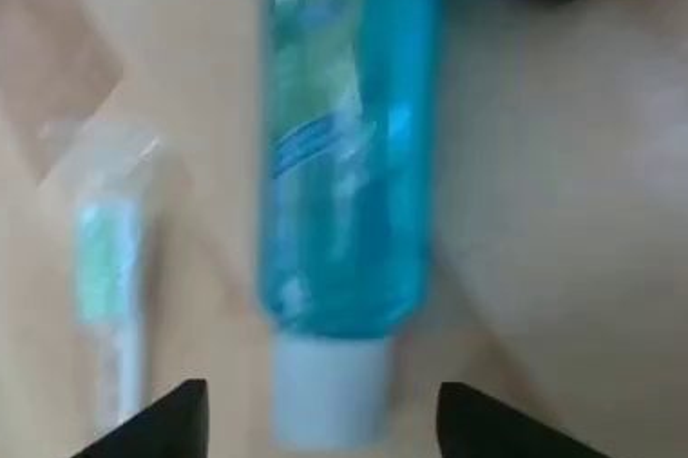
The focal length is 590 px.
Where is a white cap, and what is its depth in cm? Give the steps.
Pixel: (330, 386)
Endpoints: (274, 390), (386, 396)
Apparent span = sqrt((386 - 274)^2 + (396 - 390)^2) = 112 px
Actual span: about 2.0 cm
Depth = focal length * actual span / apparent span = 590 * 2.0 / 112 = 10.5 cm
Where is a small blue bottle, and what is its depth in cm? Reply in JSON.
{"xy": [350, 24], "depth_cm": 8.8}
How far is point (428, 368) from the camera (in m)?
0.110
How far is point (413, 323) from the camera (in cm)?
11.2
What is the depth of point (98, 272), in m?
0.143
